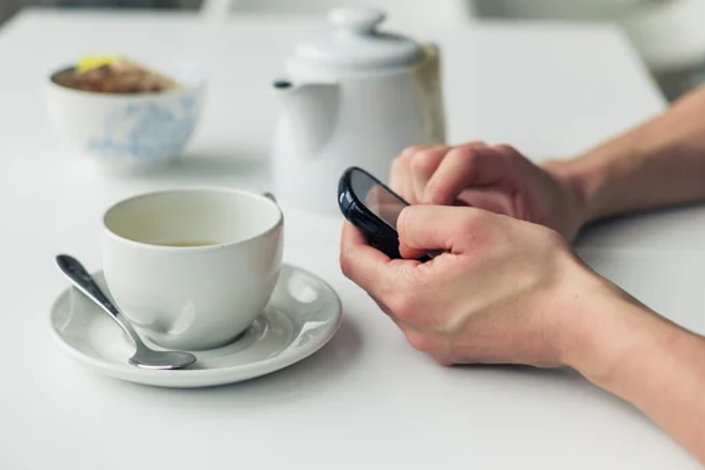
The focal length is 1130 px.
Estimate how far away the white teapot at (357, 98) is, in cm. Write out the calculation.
Opposite edges: (334, 9), (334, 214)
Actual size across the view ~ 16.3 cm
Apparent size = 214 - 9 = 205 px
Depth = focal length * actual size / apparent size = 1130 * 16.3 / 205 = 89.8 cm
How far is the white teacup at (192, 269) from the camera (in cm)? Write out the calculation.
Opposite edges: (102, 267), (281, 267)
Actual size across the view ~ 9.9 cm
Apparent size = 281 - 102 = 179 px
Depth = focal length * actual size / apparent size = 1130 * 9.9 / 179 = 62.5 cm
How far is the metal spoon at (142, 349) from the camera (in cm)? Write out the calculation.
Opposite edges: (55, 257), (188, 367)
Actual size across the view ~ 10.0 cm
Apparent size = sqrt((188 - 55)**2 + (367 - 257)**2) = 173 px
Depth = focal length * actual size / apparent size = 1130 * 10.0 / 173 = 65.3 cm
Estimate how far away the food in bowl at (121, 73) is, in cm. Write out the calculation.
Opposite edges: (52, 79), (173, 80)
Actual size across the view ~ 10.8 cm
Apparent size = sqrt((173 - 52)**2 + (80 - 79)**2) = 121 px
Depth = focal length * actual size / apparent size = 1130 * 10.8 / 121 = 100.9 cm
